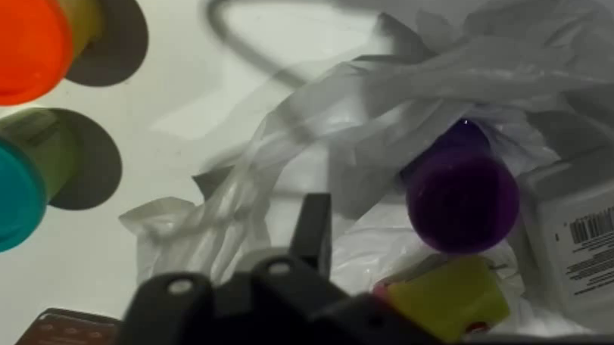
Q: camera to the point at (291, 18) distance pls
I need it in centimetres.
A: approximately 24.6cm
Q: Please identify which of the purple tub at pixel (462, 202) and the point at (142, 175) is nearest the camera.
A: the purple tub at pixel (462, 202)
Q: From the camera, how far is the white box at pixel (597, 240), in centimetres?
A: approximately 24.0cm
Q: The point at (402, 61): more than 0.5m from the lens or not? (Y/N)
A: N
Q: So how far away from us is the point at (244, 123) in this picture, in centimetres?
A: approximately 26.8cm
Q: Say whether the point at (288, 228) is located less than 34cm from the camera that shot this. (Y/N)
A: Y
